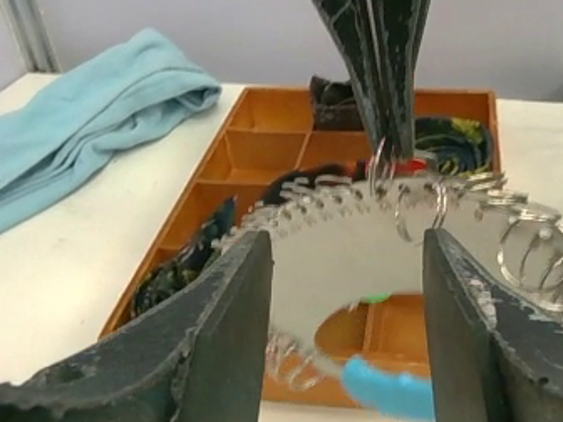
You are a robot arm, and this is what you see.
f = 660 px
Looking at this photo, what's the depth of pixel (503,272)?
20.2 centimeters.
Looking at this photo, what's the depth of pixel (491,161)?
52.6 centimeters.
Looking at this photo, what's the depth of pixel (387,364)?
39.0 centimeters.
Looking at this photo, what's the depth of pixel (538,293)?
19.9 centimeters.
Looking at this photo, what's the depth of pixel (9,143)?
66.4 centimeters.
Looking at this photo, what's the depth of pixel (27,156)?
65.5 centimeters.
